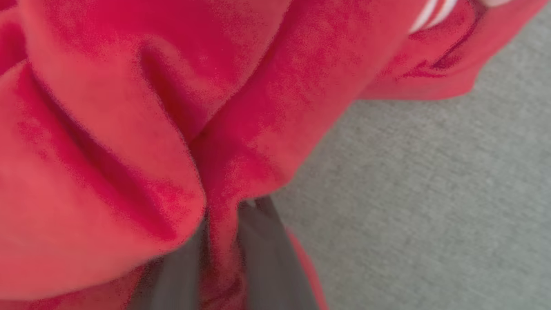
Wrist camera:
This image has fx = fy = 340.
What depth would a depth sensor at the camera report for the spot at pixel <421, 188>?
11.4 cm.
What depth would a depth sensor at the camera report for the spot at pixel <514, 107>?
11.6 cm.
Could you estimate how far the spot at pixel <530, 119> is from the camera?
11.6 cm.
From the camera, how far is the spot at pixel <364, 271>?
11.5 cm.
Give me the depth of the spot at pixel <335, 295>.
11.5 cm.
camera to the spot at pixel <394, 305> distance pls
11.6 cm.
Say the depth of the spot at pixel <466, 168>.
11.5 cm.
